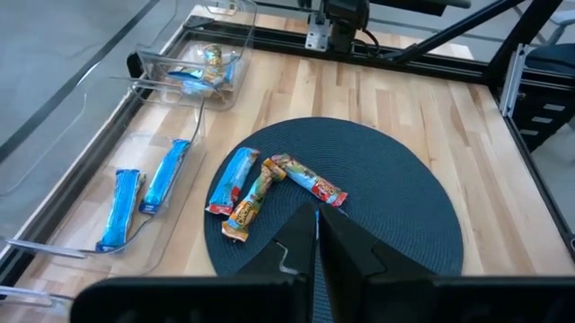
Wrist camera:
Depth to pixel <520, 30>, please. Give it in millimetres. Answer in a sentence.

Pixel <520, 30> has a depth from the camera of 587 mm.

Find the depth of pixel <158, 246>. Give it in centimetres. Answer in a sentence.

The z-distance from the camera to pixel <158, 246> is 37.9 cm.

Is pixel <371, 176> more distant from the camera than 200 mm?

Yes

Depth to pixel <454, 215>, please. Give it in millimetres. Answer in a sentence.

From the lens, pixel <454, 215> is about 446 mm away.

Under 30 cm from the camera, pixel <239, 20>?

No

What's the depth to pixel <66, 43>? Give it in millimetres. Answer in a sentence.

The z-distance from the camera to pixel <66, 43> is 2131 mm.

